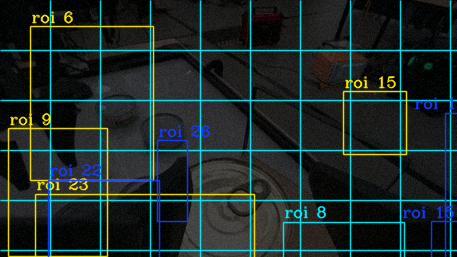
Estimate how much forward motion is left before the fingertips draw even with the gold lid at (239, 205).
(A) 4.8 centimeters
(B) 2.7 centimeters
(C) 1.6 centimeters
B
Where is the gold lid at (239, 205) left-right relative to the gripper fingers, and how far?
Left: 0.5 centimeters.
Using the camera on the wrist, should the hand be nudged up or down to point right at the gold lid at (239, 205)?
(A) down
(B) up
A
